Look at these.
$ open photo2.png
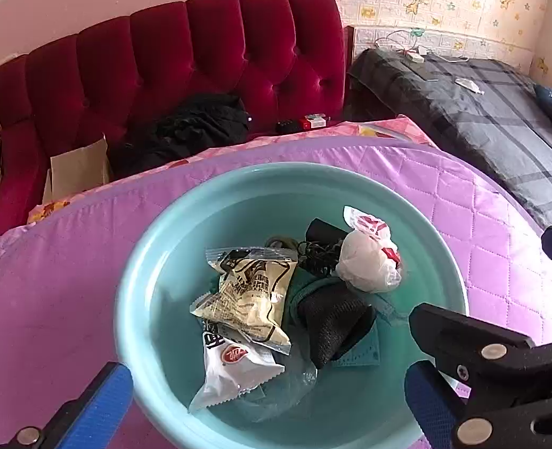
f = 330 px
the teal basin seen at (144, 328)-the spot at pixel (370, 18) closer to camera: The teal basin seen at (144, 328)
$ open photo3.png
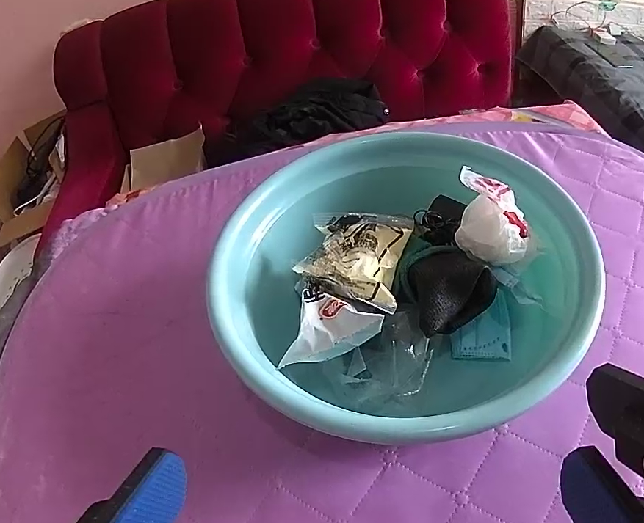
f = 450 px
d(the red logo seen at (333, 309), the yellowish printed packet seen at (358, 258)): 4.2 cm
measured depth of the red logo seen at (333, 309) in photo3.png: 28.3 cm
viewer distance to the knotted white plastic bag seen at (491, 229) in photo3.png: 29.7 cm
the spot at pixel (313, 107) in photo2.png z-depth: 117.0 cm
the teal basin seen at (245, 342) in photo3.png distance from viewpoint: 27.0 cm
